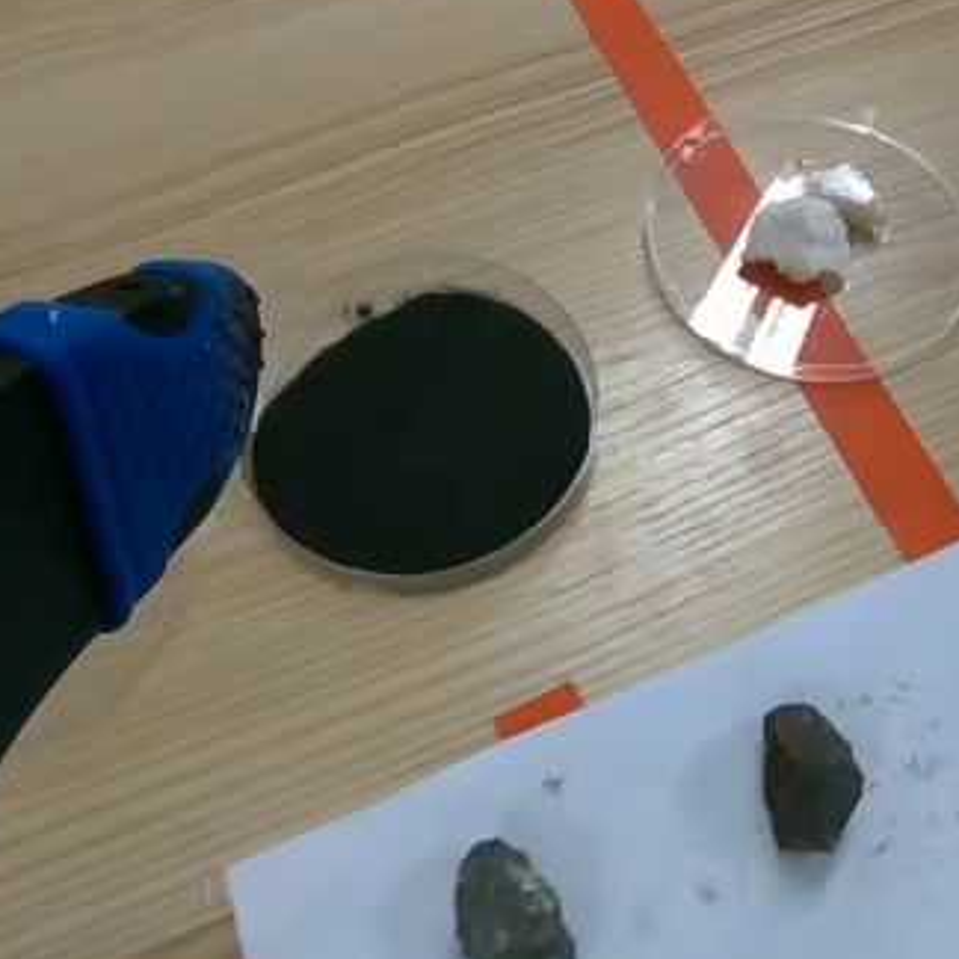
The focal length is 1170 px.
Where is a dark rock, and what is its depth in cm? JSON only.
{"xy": [513, 933], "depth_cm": 21.1}
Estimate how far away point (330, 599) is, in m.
0.265
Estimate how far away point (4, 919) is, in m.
0.229
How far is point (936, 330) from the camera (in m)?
0.304
